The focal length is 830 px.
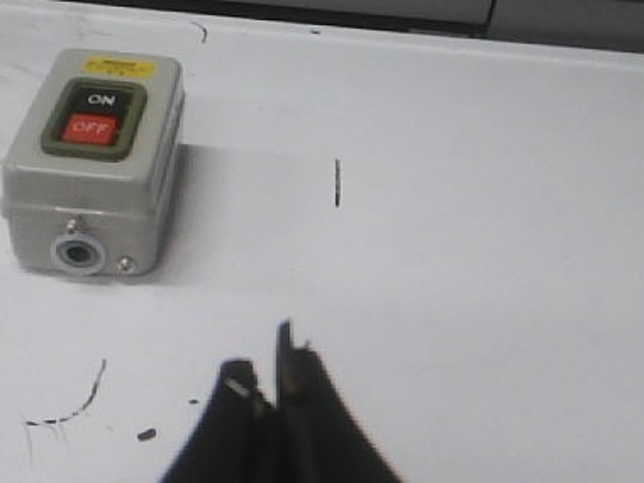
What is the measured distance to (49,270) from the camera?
327 mm

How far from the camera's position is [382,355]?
31.6 centimetres

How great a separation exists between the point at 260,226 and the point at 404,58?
184mm

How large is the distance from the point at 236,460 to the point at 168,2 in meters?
0.476

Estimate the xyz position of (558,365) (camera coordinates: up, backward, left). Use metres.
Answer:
(-0.046, -0.323, -0.087)

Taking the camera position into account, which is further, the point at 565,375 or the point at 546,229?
the point at 546,229

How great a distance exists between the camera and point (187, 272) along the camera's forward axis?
1.104ft

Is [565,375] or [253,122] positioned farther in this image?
[253,122]

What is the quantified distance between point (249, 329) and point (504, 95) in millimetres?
234

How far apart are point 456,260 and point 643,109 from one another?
0.615 ft

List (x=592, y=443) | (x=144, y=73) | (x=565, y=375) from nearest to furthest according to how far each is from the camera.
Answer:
1. (x=592, y=443)
2. (x=565, y=375)
3. (x=144, y=73)

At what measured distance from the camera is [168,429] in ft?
0.914

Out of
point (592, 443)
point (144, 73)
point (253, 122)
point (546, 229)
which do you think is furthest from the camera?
point (253, 122)

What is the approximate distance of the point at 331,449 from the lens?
0.087 meters

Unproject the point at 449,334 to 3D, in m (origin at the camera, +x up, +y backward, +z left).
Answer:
(-0.035, -0.328, -0.049)

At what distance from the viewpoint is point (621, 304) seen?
35.3 cm

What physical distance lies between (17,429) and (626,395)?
213mm

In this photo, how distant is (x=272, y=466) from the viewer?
9.1cm

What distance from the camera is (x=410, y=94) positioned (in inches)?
18.33

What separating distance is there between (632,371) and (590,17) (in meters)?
0.278

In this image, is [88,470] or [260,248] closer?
[88,470]

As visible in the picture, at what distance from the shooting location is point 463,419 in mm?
298

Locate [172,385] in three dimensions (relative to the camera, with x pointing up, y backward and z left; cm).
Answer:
(-5.0, -29.3, 5.3)
